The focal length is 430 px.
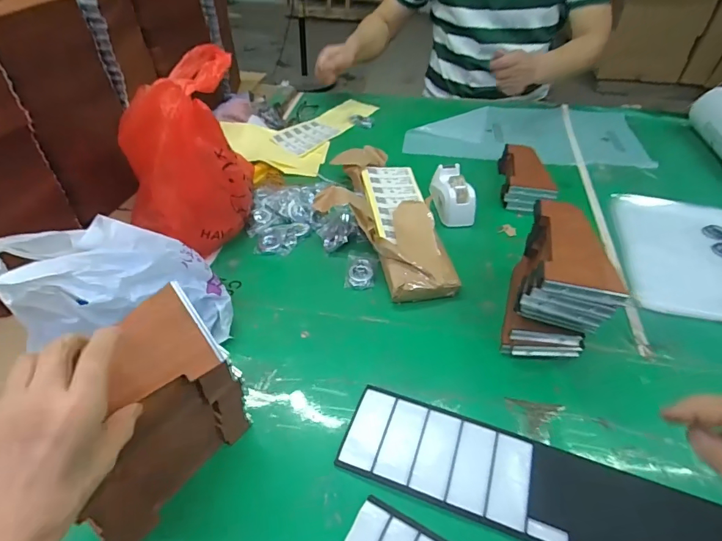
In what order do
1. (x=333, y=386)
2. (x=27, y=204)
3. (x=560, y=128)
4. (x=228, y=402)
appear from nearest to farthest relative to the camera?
(x=228, y=402), (x=333, y=386), (x=27, y=204), (x=560, y=128)

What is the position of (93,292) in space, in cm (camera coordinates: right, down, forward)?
(-25.7, 2.1, 41.6)

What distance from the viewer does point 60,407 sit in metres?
0.24

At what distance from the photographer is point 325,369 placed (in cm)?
52.2

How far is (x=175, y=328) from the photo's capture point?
1.121 ft

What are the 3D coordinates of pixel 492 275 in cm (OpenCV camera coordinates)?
(19.4, 0.8, 63.4)

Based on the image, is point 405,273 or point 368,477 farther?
point 405,273

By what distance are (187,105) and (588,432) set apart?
58.3cm

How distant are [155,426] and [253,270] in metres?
0.33

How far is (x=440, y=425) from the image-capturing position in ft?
1.53

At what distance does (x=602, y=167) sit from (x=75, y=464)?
0.95 meters

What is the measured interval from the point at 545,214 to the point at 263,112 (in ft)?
2.33

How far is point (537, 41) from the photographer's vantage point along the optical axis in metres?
1.07

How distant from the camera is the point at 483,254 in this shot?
67.4 centimetres

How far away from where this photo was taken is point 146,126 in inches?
24.22

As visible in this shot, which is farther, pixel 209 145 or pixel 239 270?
pixel 239 270

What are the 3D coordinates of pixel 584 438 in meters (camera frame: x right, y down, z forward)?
(0.241, 0.181, 0.465)

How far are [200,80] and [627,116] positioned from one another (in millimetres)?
962

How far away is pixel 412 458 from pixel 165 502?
0.24 metres

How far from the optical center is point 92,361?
0.27 metres

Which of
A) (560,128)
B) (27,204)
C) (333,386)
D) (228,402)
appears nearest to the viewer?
(228,402)

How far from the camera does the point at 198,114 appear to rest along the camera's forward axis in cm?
51.0

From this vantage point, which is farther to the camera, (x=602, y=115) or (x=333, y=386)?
(x=602, y=115)
